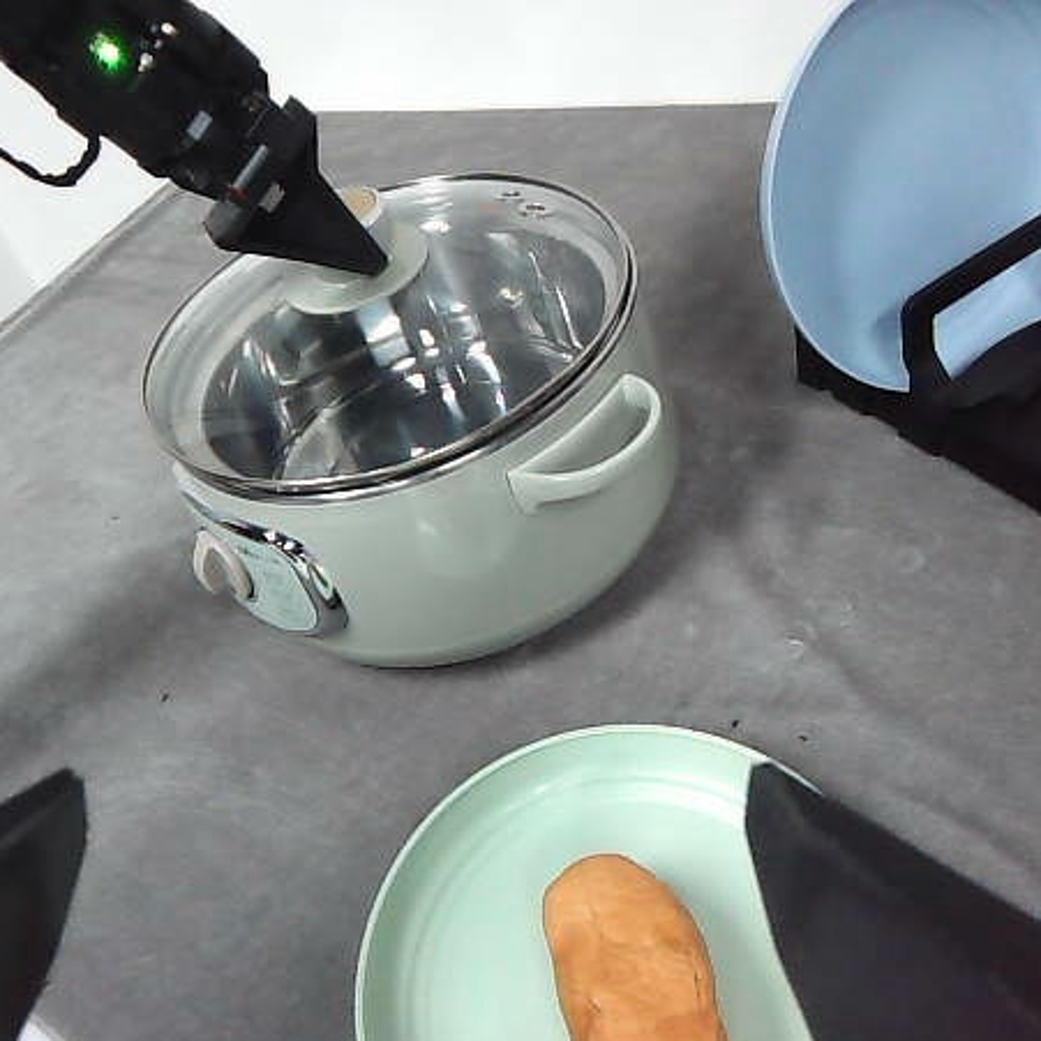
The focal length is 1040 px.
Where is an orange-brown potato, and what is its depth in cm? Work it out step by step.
Position in the image: (635, 982)
Endpoints: (558, 1004), (711, 968)
Apparent span = √((711 − 558)² + (1004 − 968)²) = 157 px
Real span ≈ 5.1 cm
Depth = focal length × real span ÷ apparent span = 1040 × 5.1 ÷ 157 = 33.8 cm
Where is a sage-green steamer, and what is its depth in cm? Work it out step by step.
Position in the image: (444, 532)
Endpoints: (358, 188), (463, 662)
Apparent span = √((463 − 358)² + (662 − 188)²) = 485 px
Real span ≈ 22.1 cm
Depth = focal length × real span ÷ apparent span = 1040 × 22.1 ÷ 485 = 47.4 cm
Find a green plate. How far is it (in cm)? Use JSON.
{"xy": [453, 924], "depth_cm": 42.0}
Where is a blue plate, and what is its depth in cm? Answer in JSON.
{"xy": [926, 141], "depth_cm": 50.9}
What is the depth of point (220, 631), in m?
0.592
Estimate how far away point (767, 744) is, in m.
0.442
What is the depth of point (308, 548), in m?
0.450
